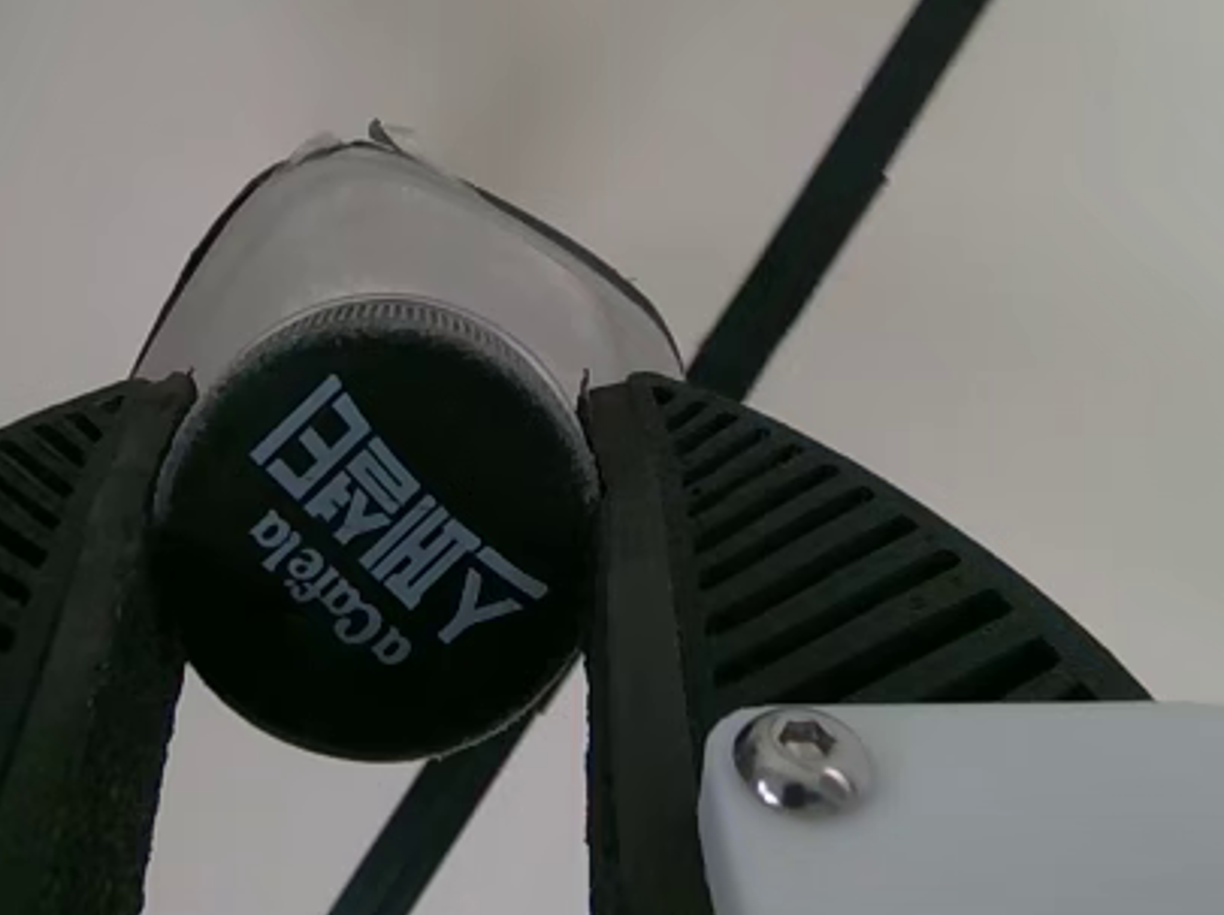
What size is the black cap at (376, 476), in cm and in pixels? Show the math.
True size: about 4.0 cm
Opposite edges: (376, 300), (376, 756)
Size in the image = 756 - 300 = 456 px
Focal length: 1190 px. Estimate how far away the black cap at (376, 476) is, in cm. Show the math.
Distance = focal length * true size / size in the image = 1190 * 4.0 / 456 = 10.4 cm
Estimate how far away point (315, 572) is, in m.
0.099
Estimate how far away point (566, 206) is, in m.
0.330
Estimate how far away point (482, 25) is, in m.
0.334
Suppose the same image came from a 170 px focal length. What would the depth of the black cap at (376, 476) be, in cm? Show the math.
Distance = focal length * true size / size in the image = 170 * 4.0 / 456 = 1.5 cm
